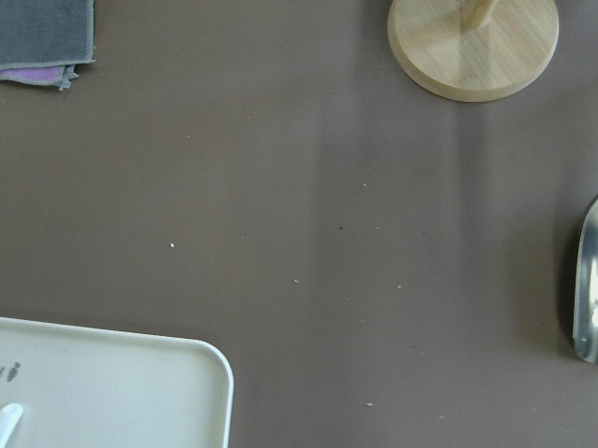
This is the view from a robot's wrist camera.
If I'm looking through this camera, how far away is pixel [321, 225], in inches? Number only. 14.7
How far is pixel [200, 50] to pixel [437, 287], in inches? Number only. 12.3
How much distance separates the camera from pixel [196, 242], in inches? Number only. 15.0
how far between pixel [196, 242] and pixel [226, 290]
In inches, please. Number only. 2.0
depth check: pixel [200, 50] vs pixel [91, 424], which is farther pixel [200, 50]
